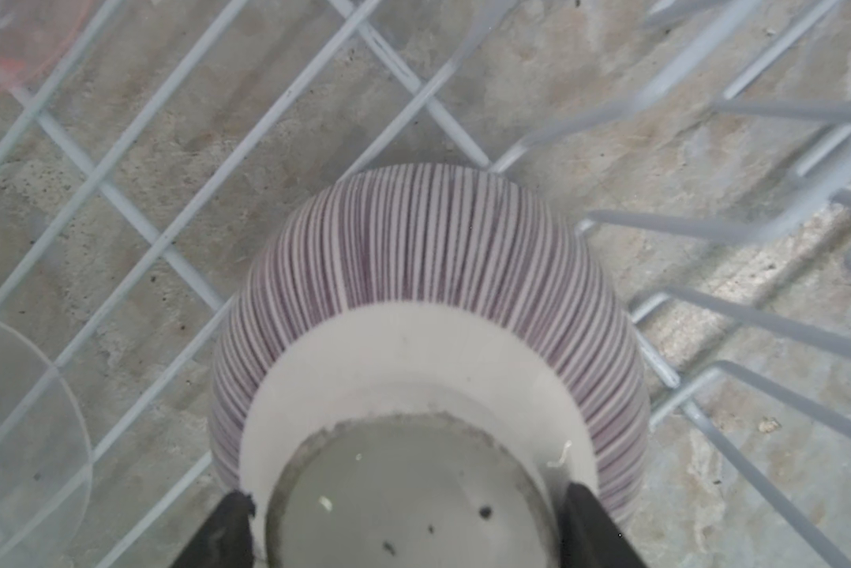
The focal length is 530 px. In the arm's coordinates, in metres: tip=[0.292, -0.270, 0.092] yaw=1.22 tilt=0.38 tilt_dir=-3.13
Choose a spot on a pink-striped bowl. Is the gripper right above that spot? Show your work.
Pink-striped bowl: at (429, 256)
Spot straight below the gripper: (390, 523)
Offset right in the picture ≈ 0.005 m
Offset up in the picture ≈ 0.041 m
Picture right, in the arm's axes = (cos(yaw), sin(yaw)) = (cos(1.22), sin(1.22)) = (0.344, 0.939)
Picture up, in the arm's axes = (-sin(yaw), cos(yaw)) = (-0.939, 0.344)
Move = offset right × picture right + offset up × picture up = 0.005 × (0.344, 0.939) + 0.041 × (-0.939, 0.344) = (-0.037, 0.019) m
Target = tip + move = (0.292, -0.270) + (-0.037, 0.019) = (0.255, -0.251) m
Distance to move = √((-0.037)² + 0.019²) = 0.042 m
Lined up (within 0.02 m)? 0.042 ≥ 0.02, so no
